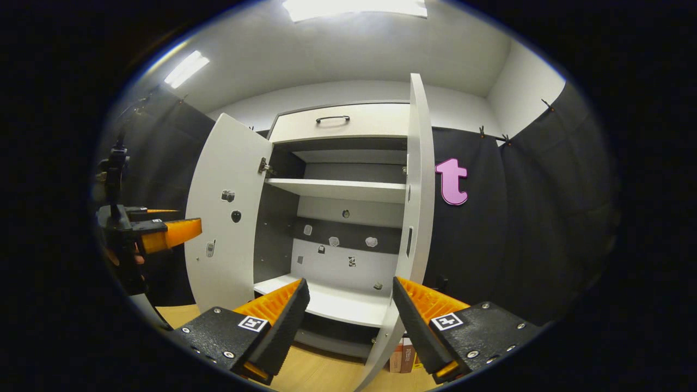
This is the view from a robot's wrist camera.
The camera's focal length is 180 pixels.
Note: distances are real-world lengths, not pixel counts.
Query: The spot at (433, 273) to the spot at (380, 142), how far? Roughly is fine.
Result: About 70 centimetres.
Query: Quick one: how much further out is the spot at (317, 158) than the spot at (447, 309)? Roughly is fine.
Result: About 66 centimetres.
Query: which one closer to camera, the spot at (380, 142) or the spot at (351, 154)?
Result: The spot at (380, 142).
Query: What is the depth value of the spot at (438, 212)? Roughly is fine.
Result: About 77 centimetres.
Query: Work out how far the spot at (433, 273) is from the camera's viewpoint. Roughly is fine.
Result: About 70 centimetres.
Query: how far away is the spot at (487, 165) from the camera in this shot
Roughly is fine.
Result: About 74 centimetres.
